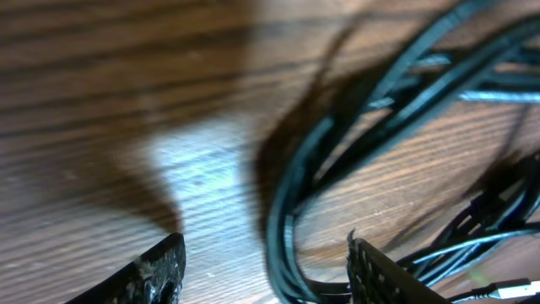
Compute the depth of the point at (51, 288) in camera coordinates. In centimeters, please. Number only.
9.6
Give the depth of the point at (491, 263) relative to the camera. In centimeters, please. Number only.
20.8
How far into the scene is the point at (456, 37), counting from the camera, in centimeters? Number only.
8.9
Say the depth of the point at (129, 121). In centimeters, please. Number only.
7.3
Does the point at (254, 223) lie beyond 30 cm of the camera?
No.
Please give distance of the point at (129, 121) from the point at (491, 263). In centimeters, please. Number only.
26.5
